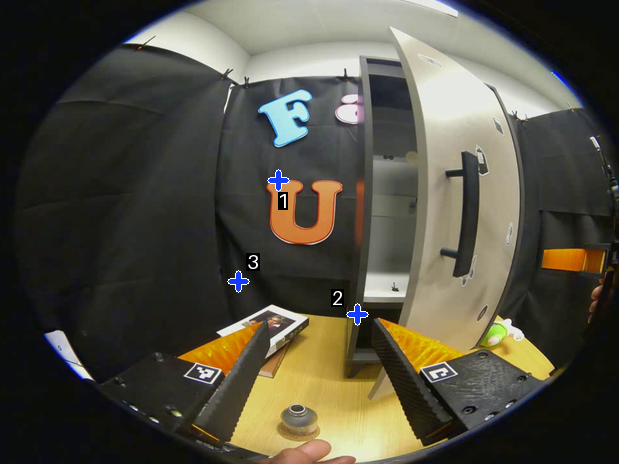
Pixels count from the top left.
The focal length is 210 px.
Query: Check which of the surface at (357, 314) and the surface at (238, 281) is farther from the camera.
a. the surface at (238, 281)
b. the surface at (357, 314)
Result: a
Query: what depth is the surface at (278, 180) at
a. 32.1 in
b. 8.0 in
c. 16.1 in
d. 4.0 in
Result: a
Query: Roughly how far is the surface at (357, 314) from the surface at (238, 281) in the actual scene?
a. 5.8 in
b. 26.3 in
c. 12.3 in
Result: b
